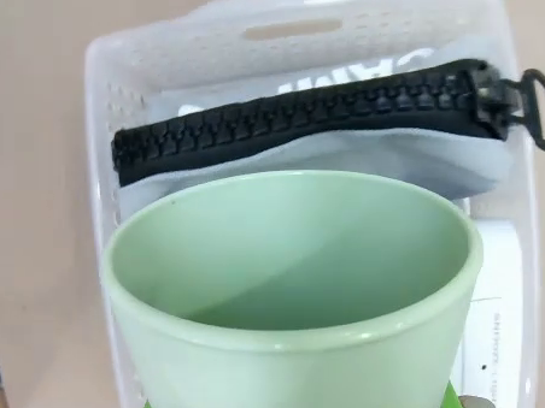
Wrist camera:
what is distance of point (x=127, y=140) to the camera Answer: 18.8 cm
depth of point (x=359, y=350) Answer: 6.1 cm
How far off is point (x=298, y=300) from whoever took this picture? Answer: 13.3 cm
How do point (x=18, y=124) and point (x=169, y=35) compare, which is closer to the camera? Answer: point (x=169, y=35)
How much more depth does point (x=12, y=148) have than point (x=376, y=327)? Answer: 24.5 cm
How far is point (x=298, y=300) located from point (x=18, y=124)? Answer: 28.9 cm
